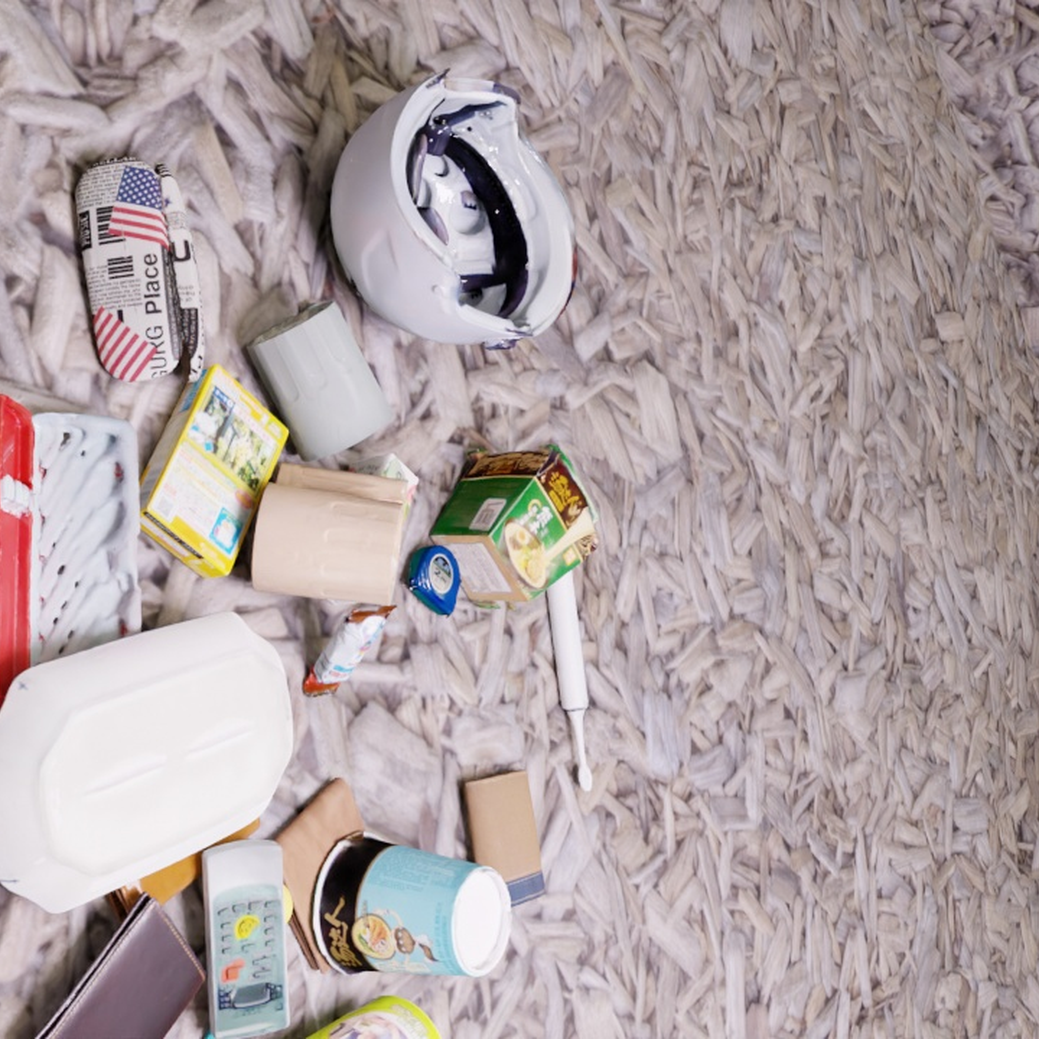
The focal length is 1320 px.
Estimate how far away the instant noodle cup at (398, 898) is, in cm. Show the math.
Endpoints: (310, 905), (511, 905)
Actual size ~ 15.2 cm
Size in pixels = 511 - 310 = 201 px
Depth = focal length * actual size / size in pixels = 1320 * 15.2 / 201 = 99.8 cm
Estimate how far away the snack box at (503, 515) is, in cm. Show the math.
Endpoints: (429, 532), (596, 532)
Actual size ~ 15.0 cm
Size in pixels = 596 - 429 = 167 px
Depth = focal length * actual size / size in pixels = 1320 * 15.0 / 167 = 118.6 cm
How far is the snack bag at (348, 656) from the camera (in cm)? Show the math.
Endpoints: (377, 606), (311, 695)
Actual size ~ 8.6 cm
Size in pixels = sqrt((377 - 311)**2 + (695 - 606)**2) = 111 px
Depth = focal length * actual size / size in pixels = 1320 * 8.6 / 111 = 102.3 cm
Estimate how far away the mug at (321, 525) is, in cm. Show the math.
Endpoints: (253, 523), (401, 546)
Actual size ~ 11.5 cm
Size in pixels = sqrt((401 - 253)**2 + (546 - 523)**2) = 150 px
Depth = focal length * actual size / size in pixels = 1320 * 11.5 / 150 = 101.2 cm
